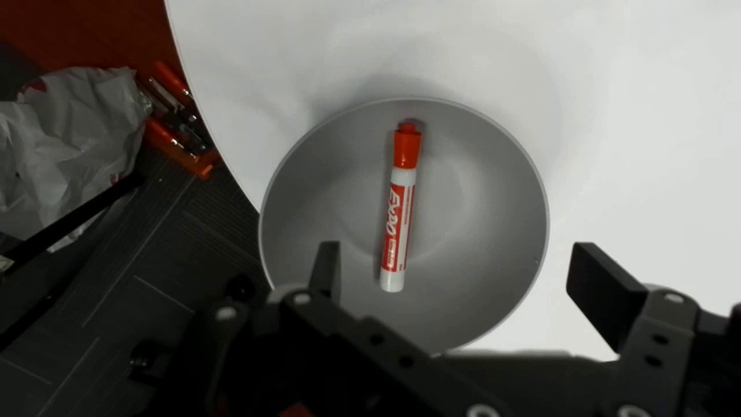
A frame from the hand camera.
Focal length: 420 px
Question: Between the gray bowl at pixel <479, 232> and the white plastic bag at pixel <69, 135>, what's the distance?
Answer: Roughly 81.2 centimetres in a straight line.

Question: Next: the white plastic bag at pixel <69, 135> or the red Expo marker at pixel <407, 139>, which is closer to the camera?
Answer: Going with the red Expo marker.

